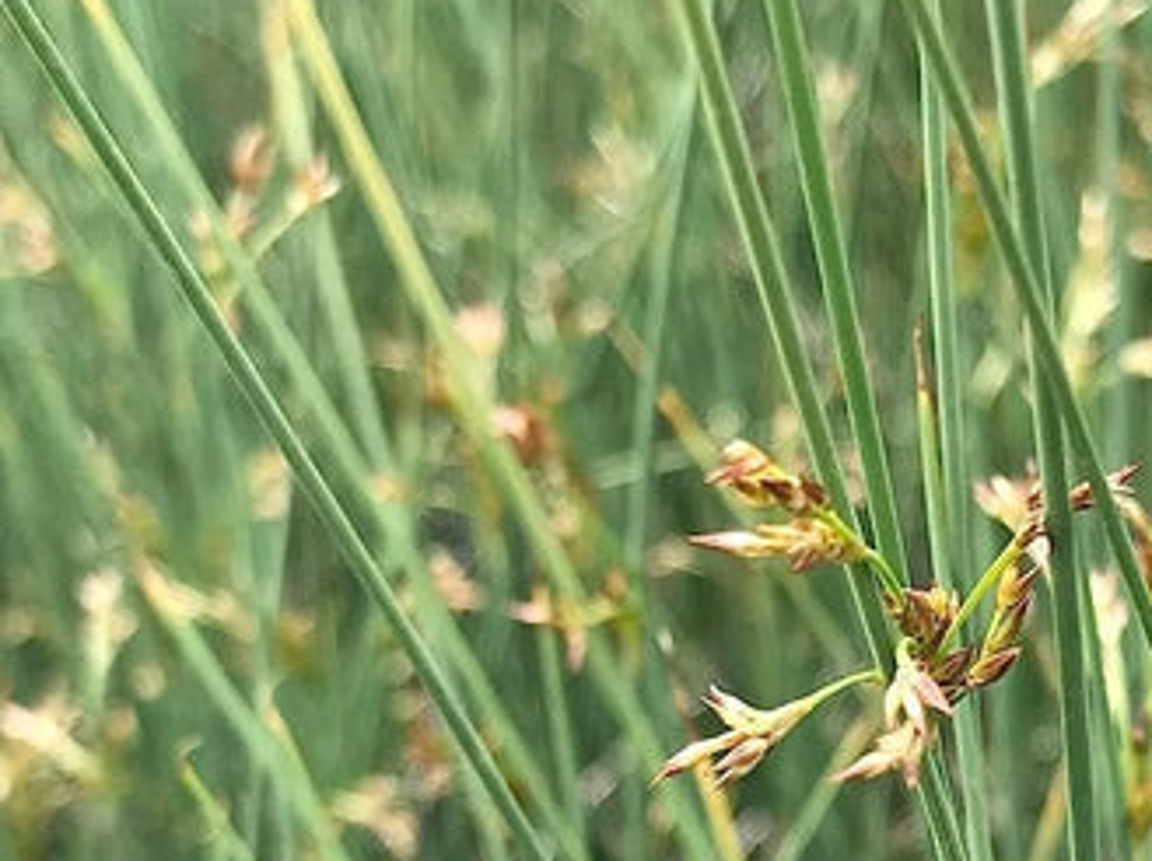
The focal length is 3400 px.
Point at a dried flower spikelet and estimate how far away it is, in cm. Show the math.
Pixel: (740, 736)
Endpoints: (656, 778), (824, 691)
Size in pixels = √((824 − 656)² + (778 − 691)²) = 189 px
Real size ≈ 1.1 cm
Depth = focal length × real size / size in pixels = 3400 × 1.1 / 189 = 19.8 cm
